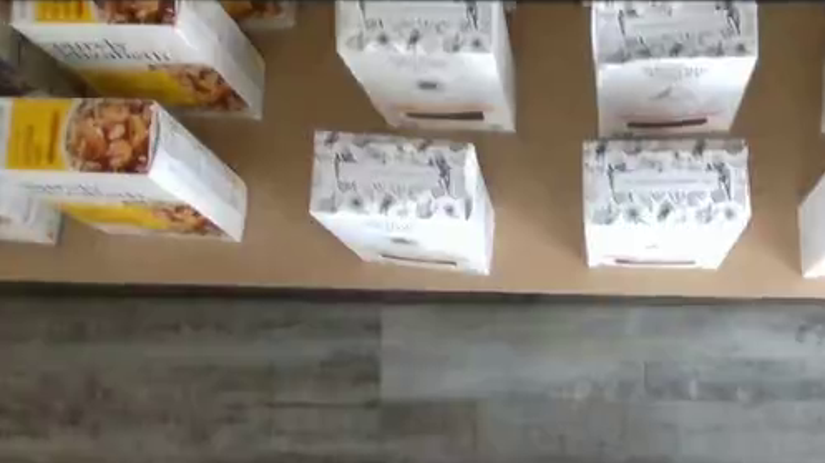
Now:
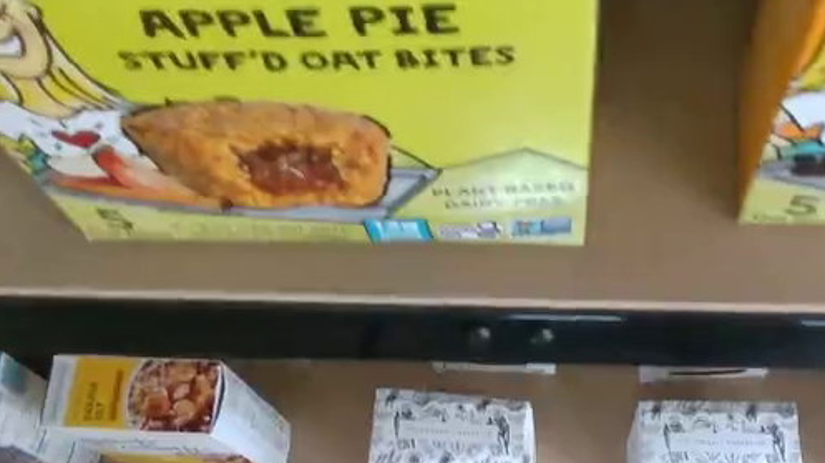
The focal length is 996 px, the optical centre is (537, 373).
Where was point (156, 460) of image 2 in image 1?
[107, 212]
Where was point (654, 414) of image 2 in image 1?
[599, 154]
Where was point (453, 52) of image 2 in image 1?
out of view
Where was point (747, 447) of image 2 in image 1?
[693, 185]
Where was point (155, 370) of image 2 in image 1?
[89, 112]
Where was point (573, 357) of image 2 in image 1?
out of view
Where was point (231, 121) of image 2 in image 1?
out of view
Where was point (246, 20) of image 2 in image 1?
out of view
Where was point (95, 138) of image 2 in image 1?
out of view
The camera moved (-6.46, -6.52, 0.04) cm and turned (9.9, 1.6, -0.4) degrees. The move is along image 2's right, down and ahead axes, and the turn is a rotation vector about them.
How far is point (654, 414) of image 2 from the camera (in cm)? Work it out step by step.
In image 1: (599, 154)
Lens distortion: small
Without the rotation = (599, 154) rotated by (-9.9, -1.6, 0.4) degrees = (571, 330)
Shift in y = 330 - 414 = -84 px
Pixels from centre = 330 - 373 = -43 px
Depth = (focal length * move down - pixels from centre * move ahead) / shift = (996 * (-6.52) - (-43) * 0.04) / (-84) = (-6493.92 - (-1.72)) / (-84) = -6492.2 / (-84) = 77.3 cm
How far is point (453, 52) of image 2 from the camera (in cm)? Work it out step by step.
In image 1: out of view, so can't triangulate
Depth by eye ≈ 21.9 cm
